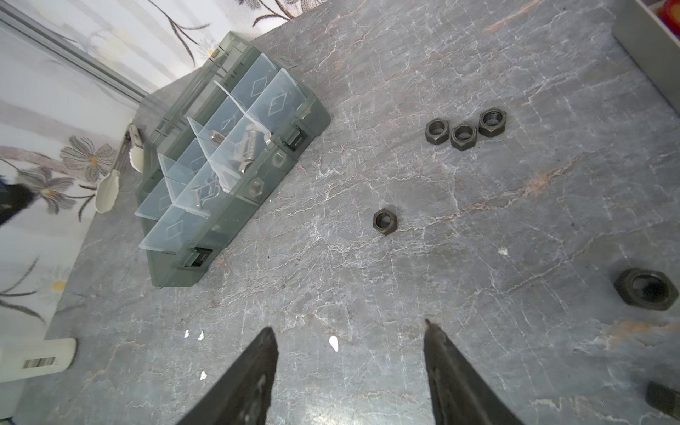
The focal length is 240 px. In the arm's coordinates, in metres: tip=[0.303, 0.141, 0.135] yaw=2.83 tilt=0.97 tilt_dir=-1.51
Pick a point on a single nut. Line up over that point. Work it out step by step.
Single nut: pixel (384, 220)
Spot straight below the gripper: (418, 326)
Offset right in the picture ≈ -0.021 m
Offset up in the picture ≈ 0.088 m
Picture right, in the arm's axes = (cos(yaw), sin(yaw)) = (cos(2.83), sin(2.83)) = (-0.952, 0.307)
Picture up, in the arm's axes = (-sin(yaw), cos(yaw)) = (-0.307, -0.952)
Move = offset right × picture right + offset up × picture up = -0.021 × (-0.952, 0.307) + 0.088 × (-0.307, -0.952) = (-0.007, -0.090) m
New position = tip + move = (0.303, 0.141) + (-0.007, -0.090) = (0.296, 0.051) m
Distance to move = √((-0.007)² + (-0.090)²) = 0.090 m
Lined up before the move (within 0.02 m)? 0.090 ≥ 0.02, so no
